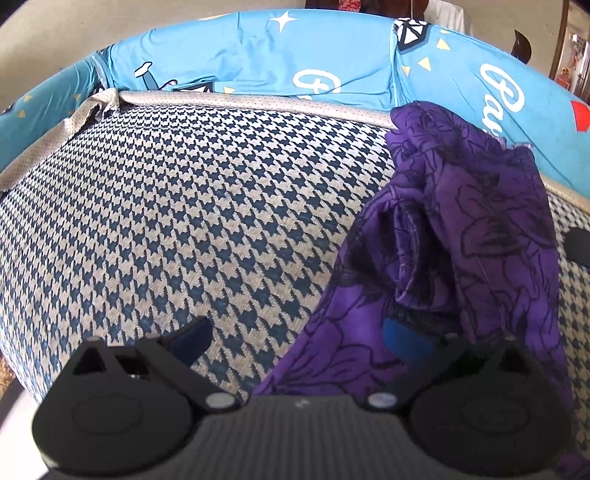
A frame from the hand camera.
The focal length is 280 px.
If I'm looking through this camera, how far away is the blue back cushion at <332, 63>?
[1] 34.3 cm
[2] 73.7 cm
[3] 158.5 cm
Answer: 1
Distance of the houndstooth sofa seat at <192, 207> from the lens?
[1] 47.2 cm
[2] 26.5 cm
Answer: 2
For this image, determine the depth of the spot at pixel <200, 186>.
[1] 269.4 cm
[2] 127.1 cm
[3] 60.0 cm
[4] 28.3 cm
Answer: 4
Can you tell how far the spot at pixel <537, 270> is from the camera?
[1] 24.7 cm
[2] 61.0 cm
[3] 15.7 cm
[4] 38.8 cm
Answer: 3
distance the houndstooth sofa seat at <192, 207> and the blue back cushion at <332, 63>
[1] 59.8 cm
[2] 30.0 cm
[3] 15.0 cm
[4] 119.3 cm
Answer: 2
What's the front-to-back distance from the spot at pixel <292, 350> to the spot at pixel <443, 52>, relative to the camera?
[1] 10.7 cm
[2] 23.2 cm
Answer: 1
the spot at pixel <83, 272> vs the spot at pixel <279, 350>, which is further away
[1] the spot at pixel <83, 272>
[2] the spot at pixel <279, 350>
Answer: 1
